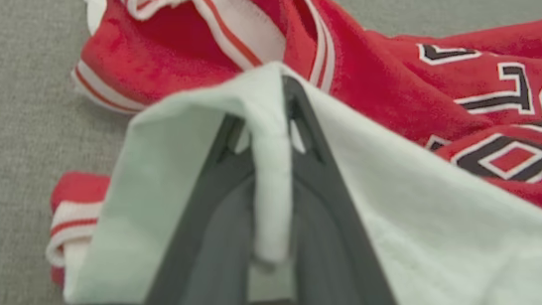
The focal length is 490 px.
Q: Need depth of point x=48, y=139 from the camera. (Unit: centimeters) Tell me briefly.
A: The camera is separated from point x=48, y=139 by 18.0 centimeters.
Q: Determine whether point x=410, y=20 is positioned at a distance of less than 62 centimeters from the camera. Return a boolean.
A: True
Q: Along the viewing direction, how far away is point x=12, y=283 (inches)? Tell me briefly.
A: The z-distance from the camera to point x=12, y=283 is 5.9 inches.
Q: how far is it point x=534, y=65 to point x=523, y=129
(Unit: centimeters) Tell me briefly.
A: The Euclidean distance from point x=534, y=65 to point x=523, y=129 measures 6.0 centimeters.
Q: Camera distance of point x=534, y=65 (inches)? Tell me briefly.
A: The camera sees point x=534, y=65 at a depth of 9.6 inches.
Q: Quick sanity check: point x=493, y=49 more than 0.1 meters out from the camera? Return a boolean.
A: True
